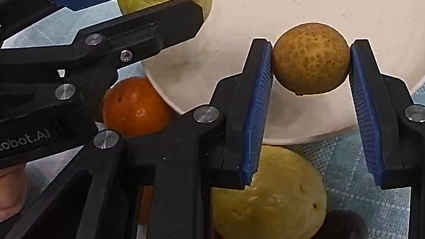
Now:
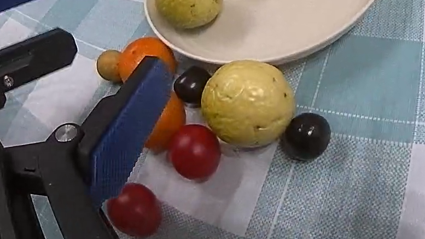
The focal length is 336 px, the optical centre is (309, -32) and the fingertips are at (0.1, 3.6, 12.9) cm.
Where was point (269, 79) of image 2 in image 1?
[293, 188]
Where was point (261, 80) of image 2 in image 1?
[281, 192]
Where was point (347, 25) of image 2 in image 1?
[415, 81]
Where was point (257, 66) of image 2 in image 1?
[279, 166]
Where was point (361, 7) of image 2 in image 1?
out of view
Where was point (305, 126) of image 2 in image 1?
[337, 234]
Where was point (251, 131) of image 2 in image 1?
out of view
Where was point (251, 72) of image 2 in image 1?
[268, 183]
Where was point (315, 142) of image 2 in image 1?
out of view
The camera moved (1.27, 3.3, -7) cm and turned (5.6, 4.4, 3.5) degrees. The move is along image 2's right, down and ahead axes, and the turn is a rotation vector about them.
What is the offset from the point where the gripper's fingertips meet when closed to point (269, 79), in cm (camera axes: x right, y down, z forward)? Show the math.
Match in image 1: (293, 188)
Lens distortion: too large to triangulate
Depth by eye: about 16.2 cm
Right of the camera: about -2.0 cm
Down from the camera: about 5.5 cm
Offset = (right, down, depth) - fingertips = (-2.0, 5.5, 16.2) - (0.1, 3.6, 12.9) = (-2.1, 1.9, 3.3) cm
Between the fingers? no
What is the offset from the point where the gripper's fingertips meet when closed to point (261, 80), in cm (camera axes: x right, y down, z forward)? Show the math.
Match in image 1: (281, 192)
Lens distortion: too large to triangulate
Depth by eye: about 16.0 cm
Right of the camera: about -2.4 cm
Down from the camera: about 5.6 cm
Offset = (right, down, depth) - fingertips = (-2.4, 5.6, 16.0) - (0.1, 3.6, 12.9) = (-2.5, 2.0, 3.1) cm
Between the fingers? no
